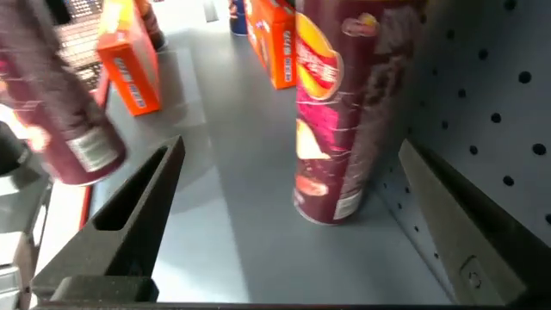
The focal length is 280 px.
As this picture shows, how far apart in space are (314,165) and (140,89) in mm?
274

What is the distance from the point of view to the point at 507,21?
0.419 feet

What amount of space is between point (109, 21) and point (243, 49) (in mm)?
210

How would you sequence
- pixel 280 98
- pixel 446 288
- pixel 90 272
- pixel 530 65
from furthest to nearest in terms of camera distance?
pixel 280 98
pixel 446 288
pixel 530 65
pixel 90 272

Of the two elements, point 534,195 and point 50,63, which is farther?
point 50,63

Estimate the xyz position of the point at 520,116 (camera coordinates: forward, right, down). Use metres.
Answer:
(0.135, 0.119, -0.018)

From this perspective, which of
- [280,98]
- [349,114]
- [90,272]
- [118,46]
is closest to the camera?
[90,272]

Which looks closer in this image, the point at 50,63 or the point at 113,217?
the point at 113,217

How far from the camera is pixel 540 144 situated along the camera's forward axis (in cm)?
13.1

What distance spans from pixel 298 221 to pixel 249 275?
0.068 m

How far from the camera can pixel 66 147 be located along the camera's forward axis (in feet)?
0.705

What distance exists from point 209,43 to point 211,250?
39.8 centimetres

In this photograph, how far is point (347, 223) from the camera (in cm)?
27.1

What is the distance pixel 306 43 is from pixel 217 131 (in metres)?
0.232

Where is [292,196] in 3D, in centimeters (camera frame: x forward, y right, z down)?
(29.4, 1.9, 4.4)

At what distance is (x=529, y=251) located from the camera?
2.73 inches

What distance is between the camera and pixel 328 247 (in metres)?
0.257

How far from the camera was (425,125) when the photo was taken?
19.8 cm

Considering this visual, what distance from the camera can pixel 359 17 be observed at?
5.02 inches

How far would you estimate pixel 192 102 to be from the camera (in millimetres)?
408

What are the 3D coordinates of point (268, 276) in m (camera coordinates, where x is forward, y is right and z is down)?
(0.244, -0.005, 0.107)

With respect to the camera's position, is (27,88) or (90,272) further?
(27,88)

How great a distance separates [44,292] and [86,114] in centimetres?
19.1
